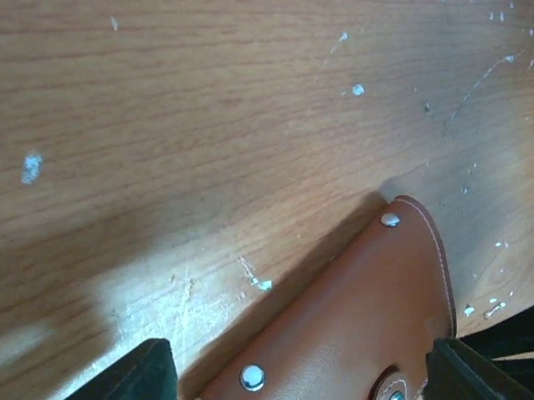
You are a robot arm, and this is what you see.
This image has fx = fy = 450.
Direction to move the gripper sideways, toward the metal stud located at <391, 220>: right.
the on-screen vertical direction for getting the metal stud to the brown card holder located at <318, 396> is down
